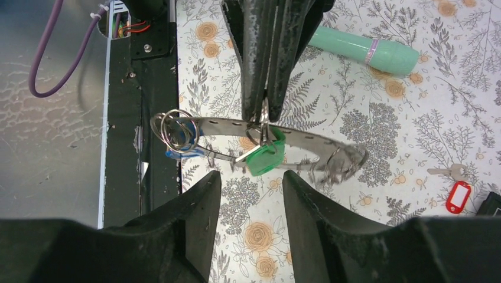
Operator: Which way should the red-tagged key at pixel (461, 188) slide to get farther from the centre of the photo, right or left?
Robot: right
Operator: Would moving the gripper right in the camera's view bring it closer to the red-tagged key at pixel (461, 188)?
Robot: yes
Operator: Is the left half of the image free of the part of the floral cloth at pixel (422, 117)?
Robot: yes
